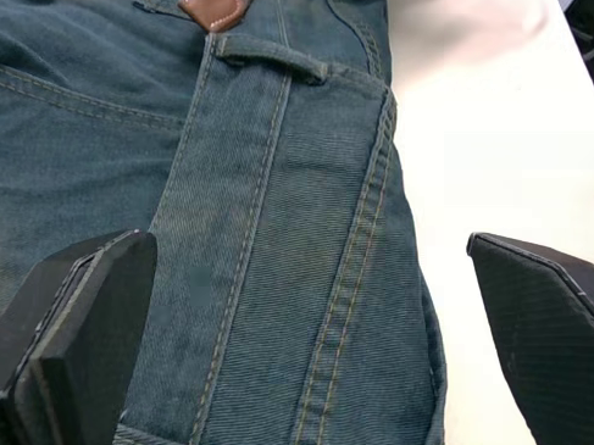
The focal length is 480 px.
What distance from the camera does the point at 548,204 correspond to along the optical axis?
0.270 meters

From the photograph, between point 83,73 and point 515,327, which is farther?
point 83,73

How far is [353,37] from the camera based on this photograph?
0.799 feet

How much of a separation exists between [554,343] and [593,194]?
24.7 cm

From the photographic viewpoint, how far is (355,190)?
7.52 inches

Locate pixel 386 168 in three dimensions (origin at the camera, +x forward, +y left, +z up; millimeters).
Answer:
(199, -36, 22)

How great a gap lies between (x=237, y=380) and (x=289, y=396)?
0.019 m

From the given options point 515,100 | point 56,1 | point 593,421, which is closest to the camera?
point 593,421

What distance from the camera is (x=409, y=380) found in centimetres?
17.4

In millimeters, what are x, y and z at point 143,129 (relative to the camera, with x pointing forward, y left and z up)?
(199, 64, 38)

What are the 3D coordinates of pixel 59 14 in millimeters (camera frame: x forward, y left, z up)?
(206, 103, 90)

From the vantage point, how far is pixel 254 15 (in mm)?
227

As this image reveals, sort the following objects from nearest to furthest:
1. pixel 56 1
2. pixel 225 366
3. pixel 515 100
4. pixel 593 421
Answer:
pixel 593 421 → pixel 225 366 → pixel 56 1 → pixel 515 100

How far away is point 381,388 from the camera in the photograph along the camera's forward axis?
0.172 metres

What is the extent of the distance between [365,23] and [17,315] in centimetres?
23.5

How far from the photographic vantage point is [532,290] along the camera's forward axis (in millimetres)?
80

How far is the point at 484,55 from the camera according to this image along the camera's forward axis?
1.127ft

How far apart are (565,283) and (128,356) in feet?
0.236

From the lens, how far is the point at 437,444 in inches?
6.42

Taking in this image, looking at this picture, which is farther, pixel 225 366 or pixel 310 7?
pixel 310 7

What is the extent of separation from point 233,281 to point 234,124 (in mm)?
62

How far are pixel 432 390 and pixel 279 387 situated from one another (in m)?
0.056
